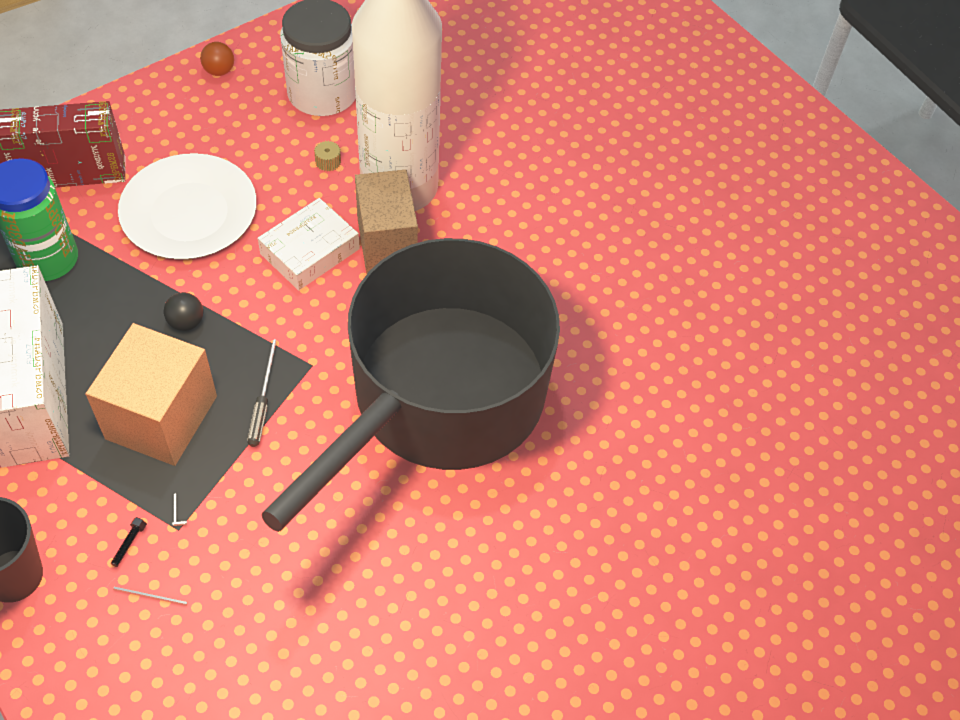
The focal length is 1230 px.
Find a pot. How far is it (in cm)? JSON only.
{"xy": [443, 357], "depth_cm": 126.8}
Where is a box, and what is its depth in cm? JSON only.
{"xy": [152, 394], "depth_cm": 113.1}
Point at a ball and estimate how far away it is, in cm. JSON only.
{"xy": [217, 58], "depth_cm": 144.4}
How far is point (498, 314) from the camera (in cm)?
128.8
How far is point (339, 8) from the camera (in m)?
1.385
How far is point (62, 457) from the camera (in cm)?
118.9
